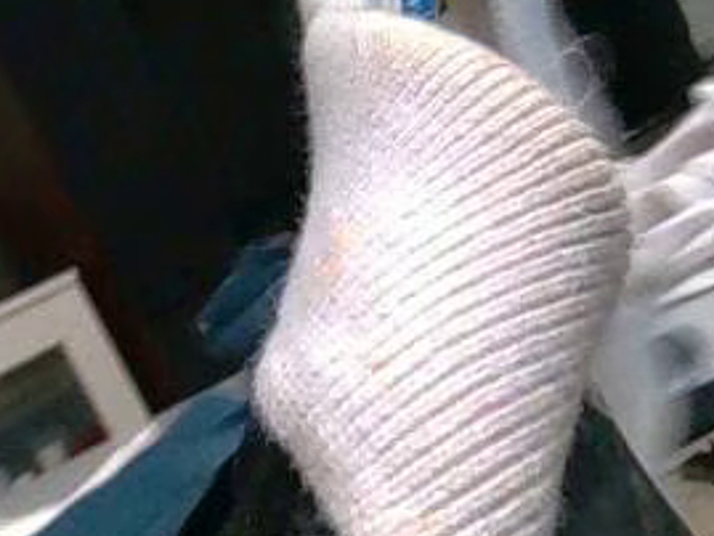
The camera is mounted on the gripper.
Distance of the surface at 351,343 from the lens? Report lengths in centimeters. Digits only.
6.3
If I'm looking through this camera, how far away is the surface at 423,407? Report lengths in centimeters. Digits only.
6.0
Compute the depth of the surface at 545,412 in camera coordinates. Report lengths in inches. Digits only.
2.4
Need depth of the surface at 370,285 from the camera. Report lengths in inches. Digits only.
2.5
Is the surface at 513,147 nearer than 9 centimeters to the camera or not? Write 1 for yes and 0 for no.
1
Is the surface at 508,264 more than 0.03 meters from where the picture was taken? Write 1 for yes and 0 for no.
1
